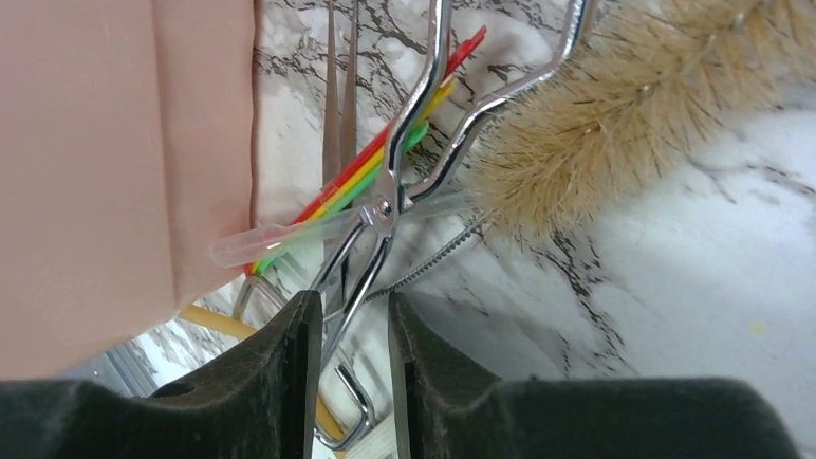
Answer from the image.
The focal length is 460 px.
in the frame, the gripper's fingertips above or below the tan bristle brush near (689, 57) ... Below
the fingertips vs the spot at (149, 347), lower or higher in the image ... Higher
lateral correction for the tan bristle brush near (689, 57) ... Right
